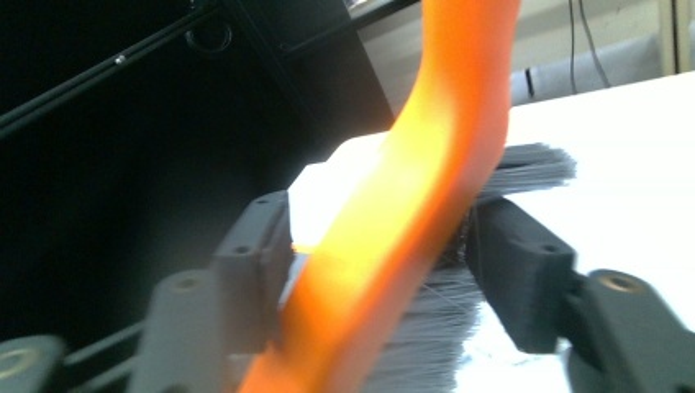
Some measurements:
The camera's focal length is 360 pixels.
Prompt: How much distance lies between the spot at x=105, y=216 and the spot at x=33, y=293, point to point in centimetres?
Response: Approximately 24.9 centimetres.

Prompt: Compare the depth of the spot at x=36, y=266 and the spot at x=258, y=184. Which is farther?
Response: The spot at x=258, y=184 is the more distant one.

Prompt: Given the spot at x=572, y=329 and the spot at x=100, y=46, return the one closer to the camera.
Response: The spot at x=572, y=329, it seems.

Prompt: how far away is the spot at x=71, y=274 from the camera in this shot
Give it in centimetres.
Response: 96.8 centimetres, roughly.

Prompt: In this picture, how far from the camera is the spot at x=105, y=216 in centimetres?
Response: It's about 102.6 centimetres away.

